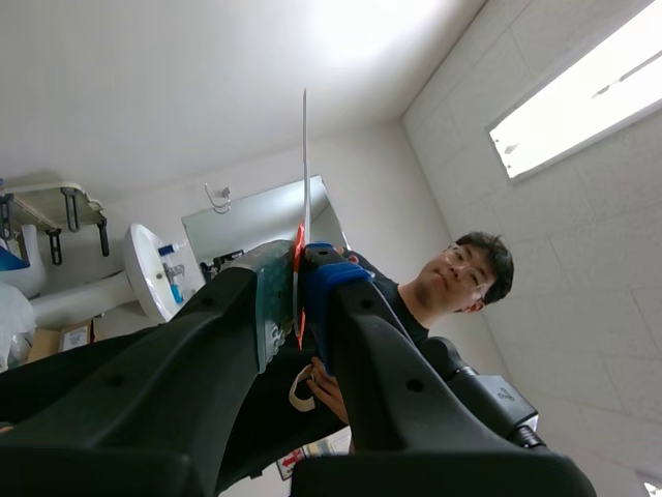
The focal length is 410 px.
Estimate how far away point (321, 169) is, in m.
2.678
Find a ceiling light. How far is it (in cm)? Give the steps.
Location: (579, 104)
Edge pixels: (569, 68), (613, 125)
Apparent span = √((613 - 569)² + (125 - 68)²) = 72 px
True span ≈ 28.6 cm
Depth = focal length × true span / apparent span = 410 × 28.6 / 72 = 162.9 cm
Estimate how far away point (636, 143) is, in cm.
148.9
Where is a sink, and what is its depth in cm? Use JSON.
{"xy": [145, 269], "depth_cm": 211.3}
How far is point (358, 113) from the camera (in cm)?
244.5
